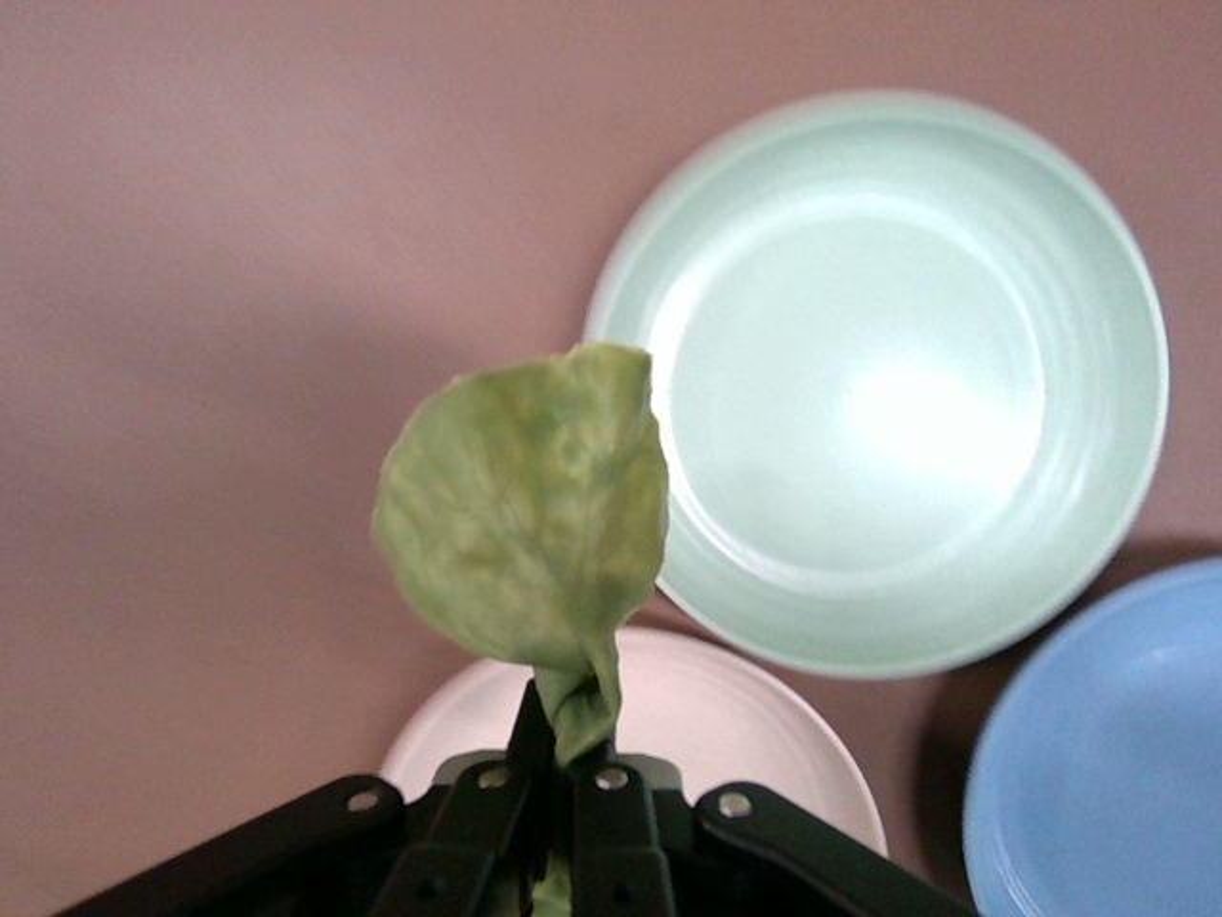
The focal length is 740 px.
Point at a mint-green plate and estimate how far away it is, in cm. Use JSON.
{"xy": [879, 371], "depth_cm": 27.0}
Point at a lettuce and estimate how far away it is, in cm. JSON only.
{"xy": [524, 524], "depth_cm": 13.2}
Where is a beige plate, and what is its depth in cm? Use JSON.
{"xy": [726, 717], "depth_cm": 28.5}
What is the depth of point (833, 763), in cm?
28.0
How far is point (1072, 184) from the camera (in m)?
0.25
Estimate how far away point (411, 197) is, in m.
0.28
